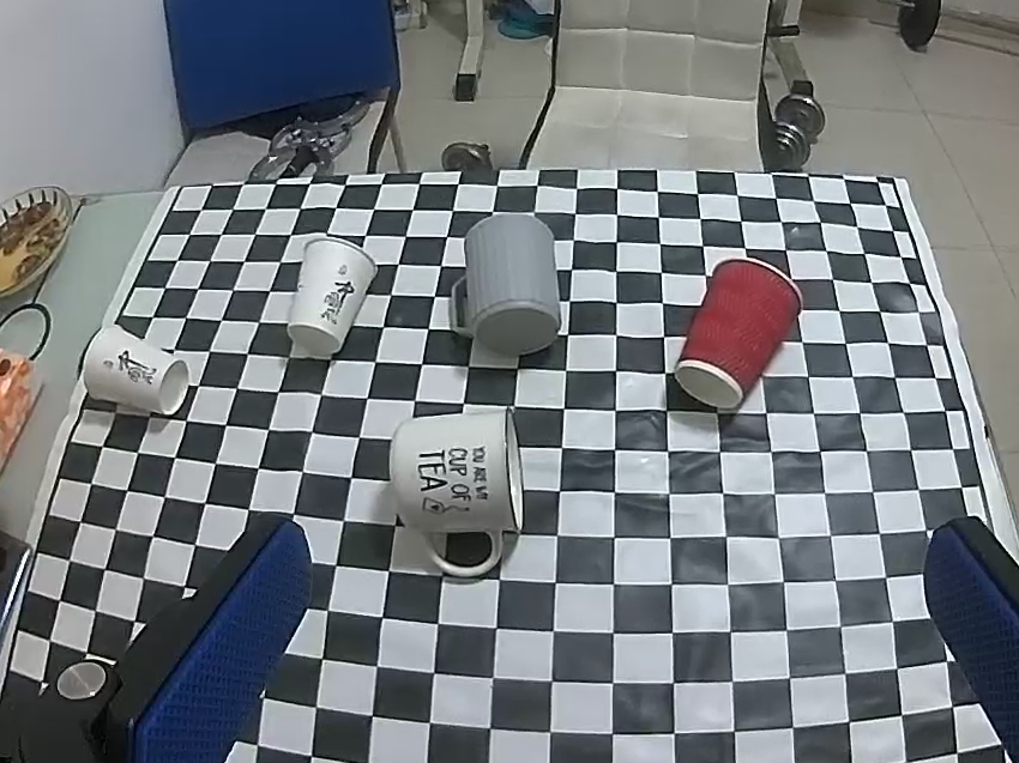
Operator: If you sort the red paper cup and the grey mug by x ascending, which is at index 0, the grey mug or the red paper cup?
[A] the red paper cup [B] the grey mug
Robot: [B]
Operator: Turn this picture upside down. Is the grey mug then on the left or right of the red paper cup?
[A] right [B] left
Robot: [A]
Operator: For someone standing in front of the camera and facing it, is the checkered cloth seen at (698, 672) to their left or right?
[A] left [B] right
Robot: [A]
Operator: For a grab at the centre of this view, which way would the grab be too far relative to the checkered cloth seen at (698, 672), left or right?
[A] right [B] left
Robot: [B]
